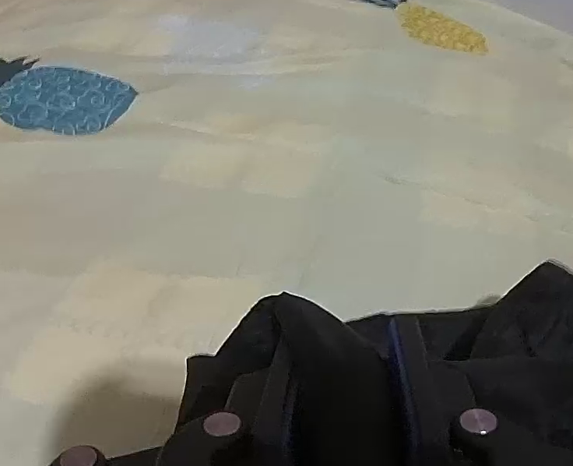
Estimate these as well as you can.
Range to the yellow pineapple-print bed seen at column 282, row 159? 31.3 centimeters
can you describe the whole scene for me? a pale yellowish fabric with faint checks fills most of the view, with a blue patterned shape on the left and a yellow one near the top. along the bottom there are dark black parts with a few round pinkish spots, probably the gripper. nothing is sitting on the fabric.
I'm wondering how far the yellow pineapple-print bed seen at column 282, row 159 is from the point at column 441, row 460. 25.9 centimeters
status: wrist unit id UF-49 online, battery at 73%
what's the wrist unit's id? UF-49
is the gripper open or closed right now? can't tell from this view
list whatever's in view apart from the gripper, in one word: fabric
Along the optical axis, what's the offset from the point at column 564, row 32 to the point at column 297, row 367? -45.6 centimeters
